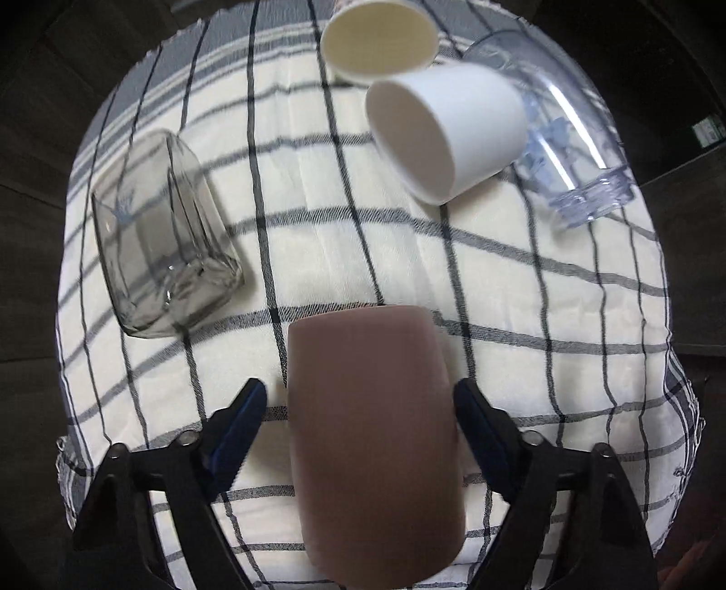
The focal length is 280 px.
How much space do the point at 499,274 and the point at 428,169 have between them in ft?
0.23

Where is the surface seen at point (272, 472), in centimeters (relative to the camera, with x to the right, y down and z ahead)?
(-5.1, 9.6, 13.8)

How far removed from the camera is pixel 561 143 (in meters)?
0.14

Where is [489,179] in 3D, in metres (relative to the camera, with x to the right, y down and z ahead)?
(0.080, -0.079, 0.146)

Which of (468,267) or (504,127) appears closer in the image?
(504,127)

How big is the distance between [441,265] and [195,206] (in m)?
0.13

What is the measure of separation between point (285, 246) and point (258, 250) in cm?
1.6

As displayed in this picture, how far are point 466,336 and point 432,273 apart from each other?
38 mm

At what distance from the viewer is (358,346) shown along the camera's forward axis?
3.91 inches

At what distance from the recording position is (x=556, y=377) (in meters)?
0.14

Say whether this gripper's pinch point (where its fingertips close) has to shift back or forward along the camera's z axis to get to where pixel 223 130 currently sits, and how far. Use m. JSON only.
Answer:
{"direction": "forward", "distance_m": 0.019}

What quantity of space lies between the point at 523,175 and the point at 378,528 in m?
0.20

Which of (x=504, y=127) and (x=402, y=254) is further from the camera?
(x=402, y=254)

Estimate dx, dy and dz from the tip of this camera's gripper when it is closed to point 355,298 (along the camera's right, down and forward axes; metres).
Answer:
(-0.002, -0.040, 0.012)

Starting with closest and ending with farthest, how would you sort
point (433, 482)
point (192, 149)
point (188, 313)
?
point (433, 482)
point (188, 313)
point (192, 149)

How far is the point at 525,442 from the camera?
2.55 inches

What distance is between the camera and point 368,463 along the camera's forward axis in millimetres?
86

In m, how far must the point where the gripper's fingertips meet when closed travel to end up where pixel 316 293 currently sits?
0.05

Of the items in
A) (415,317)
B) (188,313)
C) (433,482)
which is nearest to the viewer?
(433,482)

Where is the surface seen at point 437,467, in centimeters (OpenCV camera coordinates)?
(2.8, 5.7, 8.5)

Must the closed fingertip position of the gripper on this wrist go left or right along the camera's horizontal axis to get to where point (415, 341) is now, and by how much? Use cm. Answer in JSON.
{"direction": "right", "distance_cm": 2.1}

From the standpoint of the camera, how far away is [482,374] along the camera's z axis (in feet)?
0.46

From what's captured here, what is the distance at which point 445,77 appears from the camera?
8.1cm

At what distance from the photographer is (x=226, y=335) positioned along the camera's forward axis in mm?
143

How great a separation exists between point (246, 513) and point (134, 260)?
164 millimetres

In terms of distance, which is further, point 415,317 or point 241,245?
point 241,245

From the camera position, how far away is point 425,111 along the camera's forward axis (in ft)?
0.27
